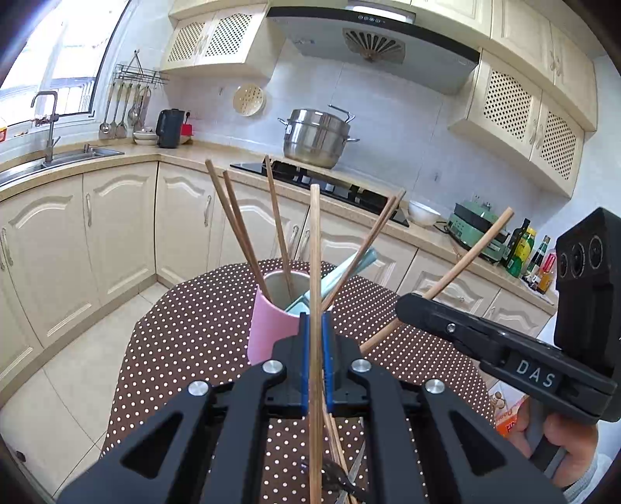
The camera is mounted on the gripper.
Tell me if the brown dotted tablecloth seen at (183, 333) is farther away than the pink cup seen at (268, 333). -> yes
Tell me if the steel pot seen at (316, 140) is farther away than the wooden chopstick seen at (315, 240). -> yes
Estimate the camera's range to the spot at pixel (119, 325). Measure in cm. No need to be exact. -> Its depth is about 87 centimetres.
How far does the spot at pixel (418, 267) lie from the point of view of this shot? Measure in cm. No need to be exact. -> Around 79 centimetres.
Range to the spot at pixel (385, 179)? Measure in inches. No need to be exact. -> 48 inches or so.
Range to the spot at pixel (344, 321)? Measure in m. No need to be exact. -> Approximately 0.39 metres.
